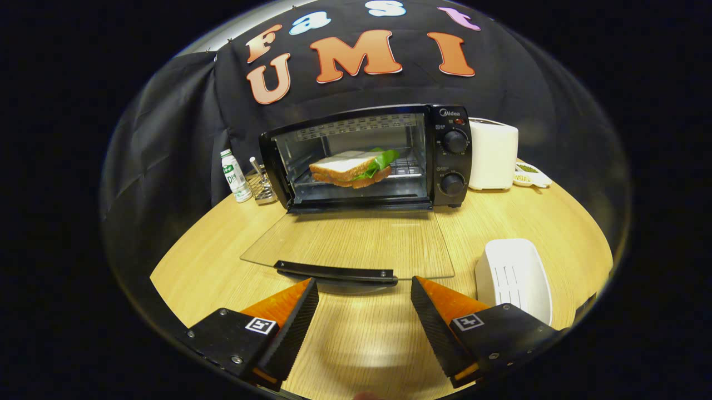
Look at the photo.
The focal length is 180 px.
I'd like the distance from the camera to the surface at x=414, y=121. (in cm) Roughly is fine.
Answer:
About 22 centimeters.
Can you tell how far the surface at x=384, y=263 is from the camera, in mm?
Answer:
213 millimeters from the camera.
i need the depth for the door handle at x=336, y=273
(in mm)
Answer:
Roughly 159 millimeters from the viewpoint.
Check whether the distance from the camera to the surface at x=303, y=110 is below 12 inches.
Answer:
no
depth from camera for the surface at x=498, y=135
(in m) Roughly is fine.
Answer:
Maybe 0.24 meters.
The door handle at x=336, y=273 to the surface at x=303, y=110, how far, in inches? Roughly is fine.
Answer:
Roughly 29 inches.
